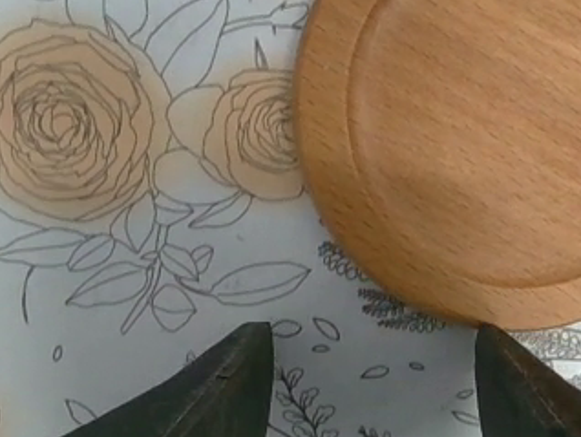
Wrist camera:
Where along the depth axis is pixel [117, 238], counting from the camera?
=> 15.1 cm
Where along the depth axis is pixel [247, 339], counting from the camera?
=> 13.4 cm
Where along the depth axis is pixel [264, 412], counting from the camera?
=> 14.1 cm
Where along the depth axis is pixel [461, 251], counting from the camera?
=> 13.8 cm
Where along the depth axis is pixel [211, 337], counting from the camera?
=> 15.3 cm
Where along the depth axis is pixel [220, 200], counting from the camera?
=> 14.8 cm
